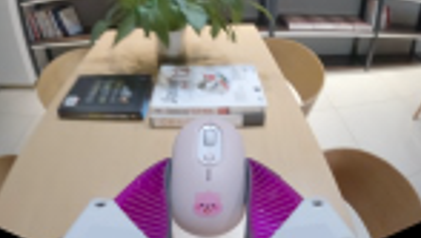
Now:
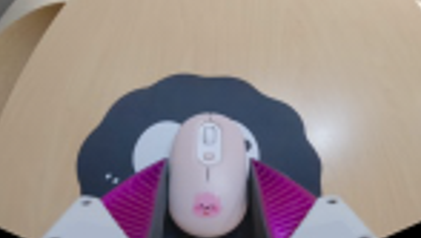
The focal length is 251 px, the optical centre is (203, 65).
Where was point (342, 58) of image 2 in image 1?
[185, 232]
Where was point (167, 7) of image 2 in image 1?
[71, 183]
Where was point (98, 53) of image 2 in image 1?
[31, 212]
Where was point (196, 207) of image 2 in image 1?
moved
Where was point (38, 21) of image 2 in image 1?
out of view
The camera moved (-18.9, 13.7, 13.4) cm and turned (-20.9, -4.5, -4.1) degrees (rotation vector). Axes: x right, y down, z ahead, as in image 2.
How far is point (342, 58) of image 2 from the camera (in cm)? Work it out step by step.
Match in image 1: (185, 232)
Lens distortion: too large to triangulate
Depth ≈ 28.1 cm
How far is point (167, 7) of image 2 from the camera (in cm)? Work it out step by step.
Match in image 1: (71, 183)
Lens distortion: too large to triangulate
Depth ≈ 34.9 cm
